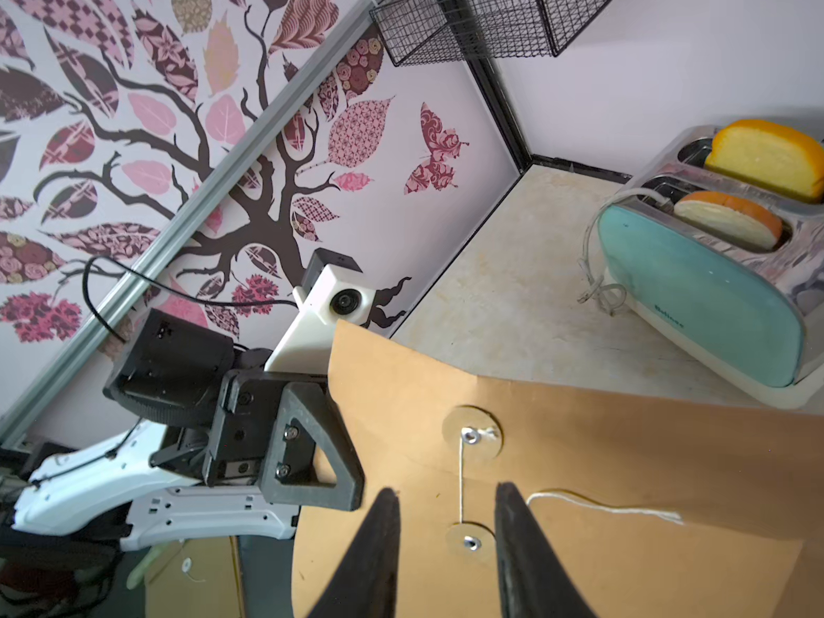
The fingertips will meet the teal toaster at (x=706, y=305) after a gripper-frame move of 28.1 cm to the right, 8.5 cm down and 28.2 cm forward.
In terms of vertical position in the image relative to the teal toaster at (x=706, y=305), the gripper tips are further down.
